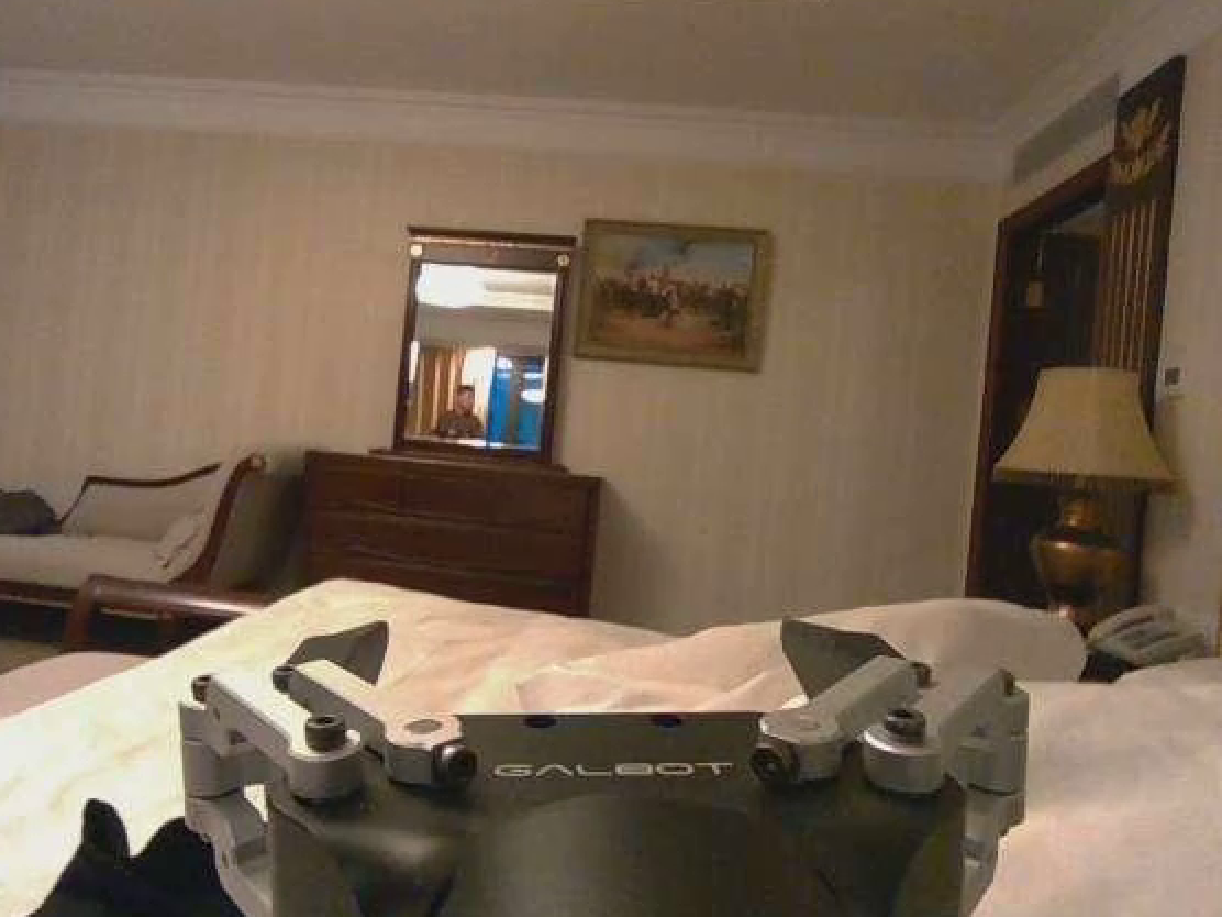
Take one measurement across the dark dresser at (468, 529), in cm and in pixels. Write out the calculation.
Real span ≈ 110.6 cm
Opposite edges: (303, 510), (593, 544)
Apparent span = √((593 - 303)² + (544 - 510)²) = 292 px
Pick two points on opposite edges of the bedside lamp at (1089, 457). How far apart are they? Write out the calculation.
Real span ≈ 56.3 cm
Opposite edges: (1033, 561), (1135, 372)
Apparent span = √((1135 - 1033)² + (561 - 372)²) = 215 px
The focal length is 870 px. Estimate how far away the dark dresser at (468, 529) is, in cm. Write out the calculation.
Distance from the camera = focal length × real span / apparent span = 870 × 110.6 / 292 = 329.5 cm
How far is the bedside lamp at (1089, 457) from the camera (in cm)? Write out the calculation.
Distance from the camera = focal length × real span / apparent span = 870 × 56.3 / 215 = 227.8 cm
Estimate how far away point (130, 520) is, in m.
3.72
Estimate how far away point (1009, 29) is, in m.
2.79
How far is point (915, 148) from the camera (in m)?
3.56
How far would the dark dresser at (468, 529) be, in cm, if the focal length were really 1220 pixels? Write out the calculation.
Distance from the camera = focal length × real span / apparent span = 1220 × 110.6 / 292 = 462.1 cm
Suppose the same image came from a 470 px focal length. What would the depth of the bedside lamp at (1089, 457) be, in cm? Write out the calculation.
Distance from the camera = focal length × real span / apparent span = 470 × 56.3 / 215 = 123.1 cm
